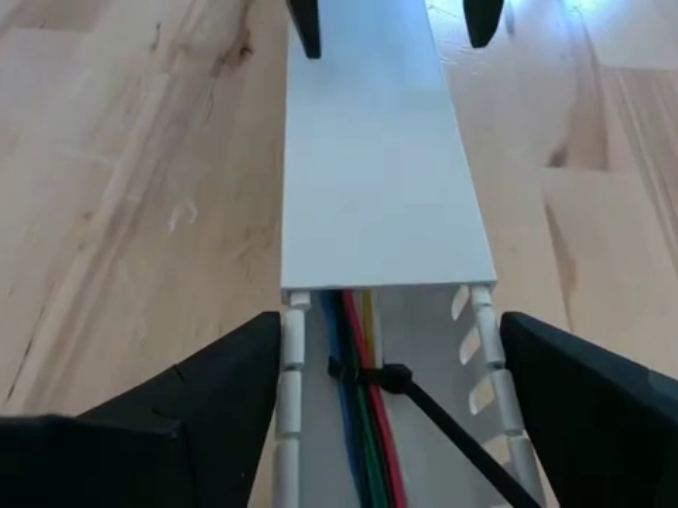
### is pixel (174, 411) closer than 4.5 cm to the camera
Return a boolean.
False

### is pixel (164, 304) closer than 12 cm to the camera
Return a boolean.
False

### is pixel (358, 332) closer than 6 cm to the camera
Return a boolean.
False

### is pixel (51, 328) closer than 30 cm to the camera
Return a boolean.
True

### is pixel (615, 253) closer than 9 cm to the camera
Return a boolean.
False

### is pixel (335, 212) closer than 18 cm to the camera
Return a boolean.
True

